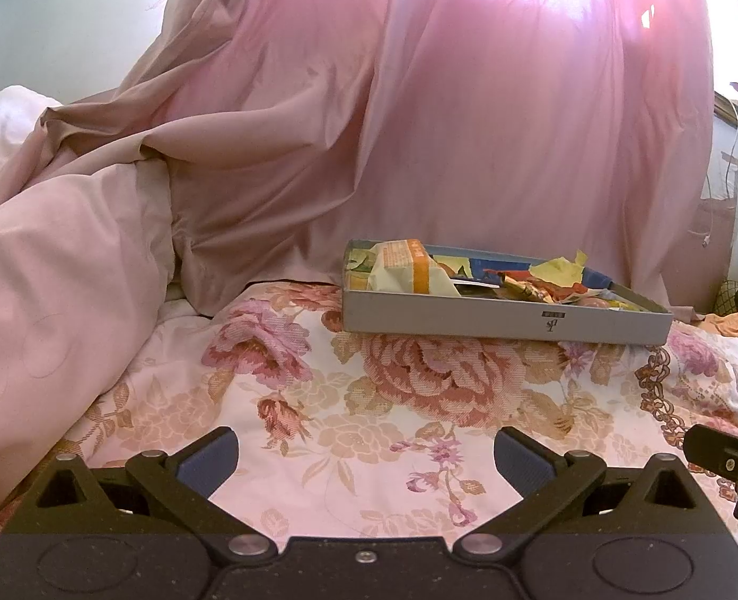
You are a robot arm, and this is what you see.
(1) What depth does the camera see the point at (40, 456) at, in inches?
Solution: Depth: 6.5 in.
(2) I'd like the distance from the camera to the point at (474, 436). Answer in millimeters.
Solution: It's 303 mm away.
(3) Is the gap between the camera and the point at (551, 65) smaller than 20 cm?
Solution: No
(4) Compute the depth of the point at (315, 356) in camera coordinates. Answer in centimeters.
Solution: That's 35.3 cm.
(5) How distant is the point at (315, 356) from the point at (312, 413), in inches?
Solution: It's about 2.3 in.
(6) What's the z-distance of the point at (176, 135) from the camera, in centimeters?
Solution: Depth: 33.8 cm.
